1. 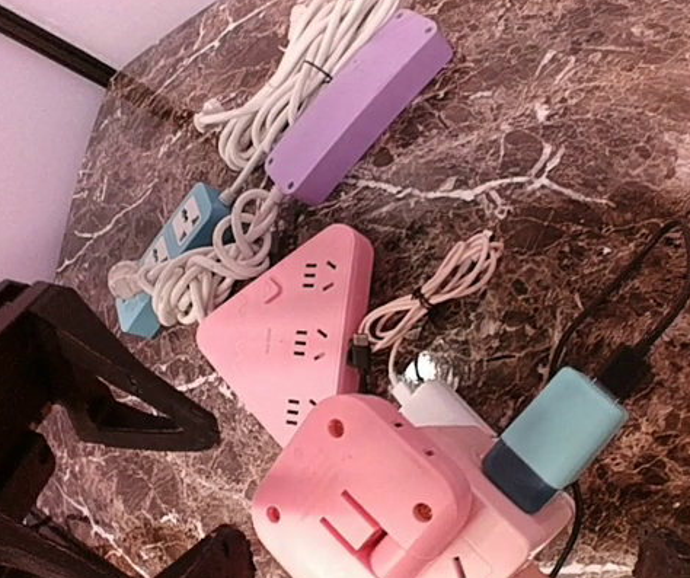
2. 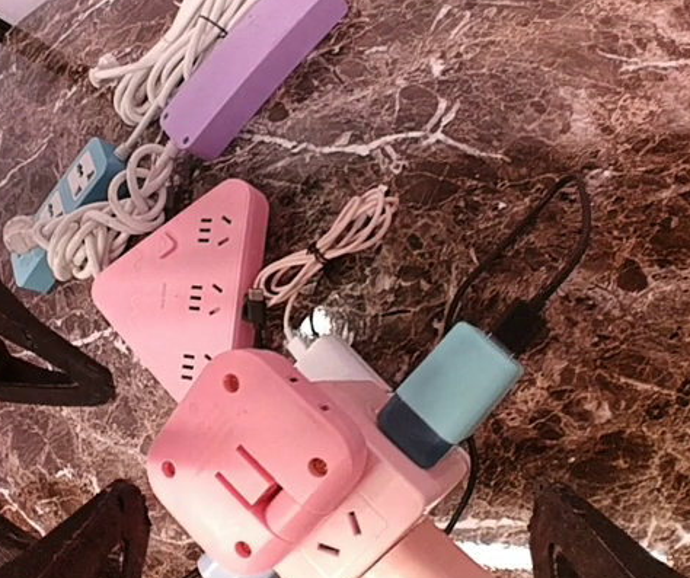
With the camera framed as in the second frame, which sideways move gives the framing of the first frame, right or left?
Left.

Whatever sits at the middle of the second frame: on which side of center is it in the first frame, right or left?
Right.

